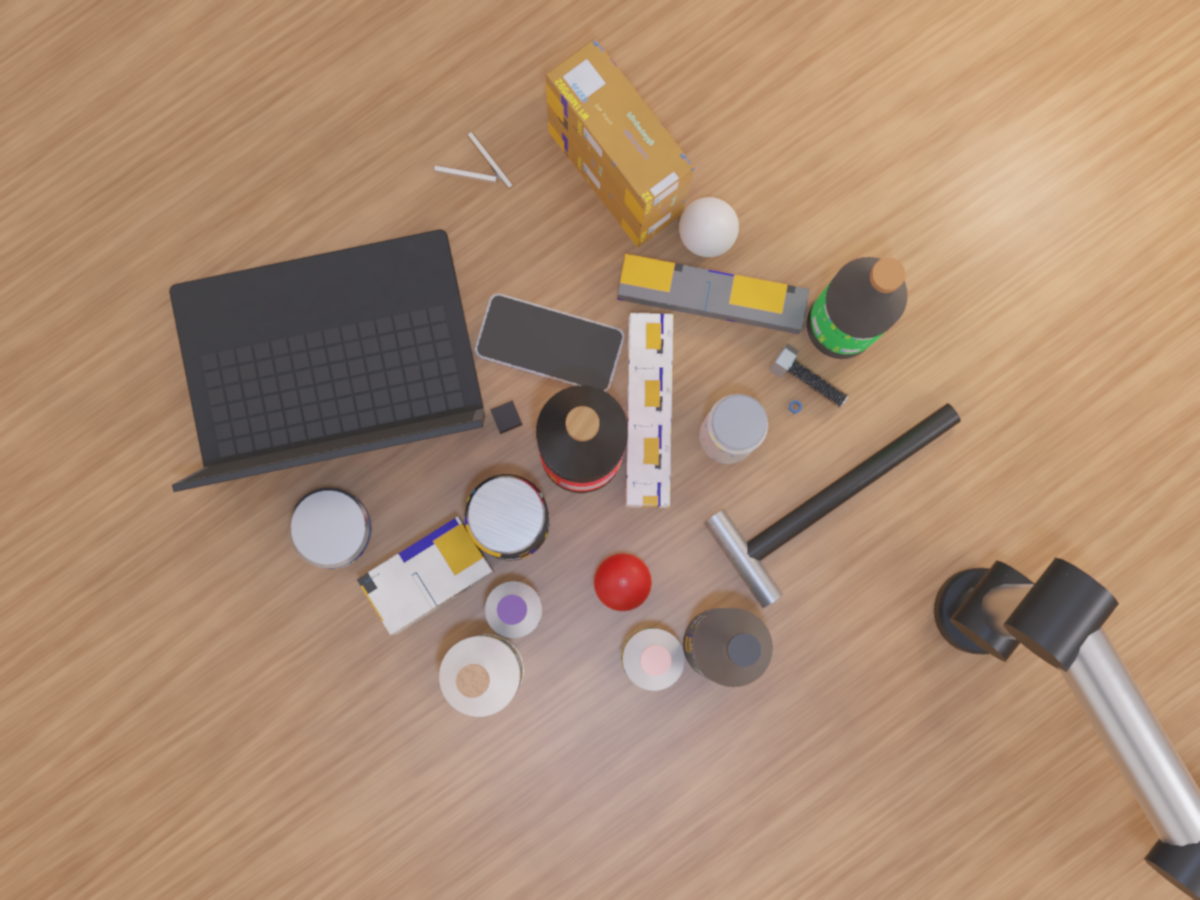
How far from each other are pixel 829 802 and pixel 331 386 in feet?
2.255

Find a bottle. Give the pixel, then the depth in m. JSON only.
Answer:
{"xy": [728, 646], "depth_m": 1.658}

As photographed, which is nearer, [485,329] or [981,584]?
[981,584]

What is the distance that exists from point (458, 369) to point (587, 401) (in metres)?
0.297

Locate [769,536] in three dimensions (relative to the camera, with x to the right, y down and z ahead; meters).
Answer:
(0.179, 0.091, 1.944)

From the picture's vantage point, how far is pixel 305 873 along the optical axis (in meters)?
1.931

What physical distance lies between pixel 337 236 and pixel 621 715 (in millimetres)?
597

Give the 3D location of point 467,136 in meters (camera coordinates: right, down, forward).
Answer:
(-0.144, -0.340, 1.997)

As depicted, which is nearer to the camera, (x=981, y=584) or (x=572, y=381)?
(x=981, y=584)

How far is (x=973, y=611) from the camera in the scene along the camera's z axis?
182.5 centimetres

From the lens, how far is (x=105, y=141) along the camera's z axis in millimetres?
1996

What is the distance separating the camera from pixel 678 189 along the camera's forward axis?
183.3 centimetres

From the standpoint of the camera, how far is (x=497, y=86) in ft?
6.585

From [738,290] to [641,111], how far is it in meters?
0.257

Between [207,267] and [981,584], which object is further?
[207,267]

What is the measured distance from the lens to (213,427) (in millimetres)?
1958

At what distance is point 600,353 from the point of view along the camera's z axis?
6.480ft

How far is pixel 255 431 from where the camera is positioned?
6.423 feet
